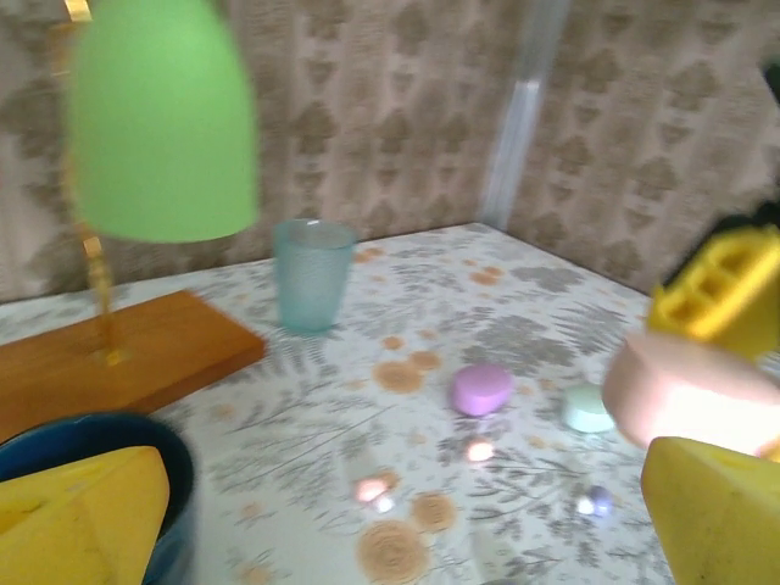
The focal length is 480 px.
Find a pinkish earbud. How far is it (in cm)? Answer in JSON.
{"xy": [369, 490], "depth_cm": 30.2}
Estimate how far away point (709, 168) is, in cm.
67.6
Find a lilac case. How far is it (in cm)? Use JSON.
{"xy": [482, 388], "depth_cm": 39.8}
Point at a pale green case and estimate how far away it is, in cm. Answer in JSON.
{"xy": [588, 408], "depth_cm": 39.8}
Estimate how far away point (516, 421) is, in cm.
40.6
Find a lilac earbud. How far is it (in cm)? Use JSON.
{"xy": [594, 500], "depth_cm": 32.6}
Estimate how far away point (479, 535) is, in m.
0.300
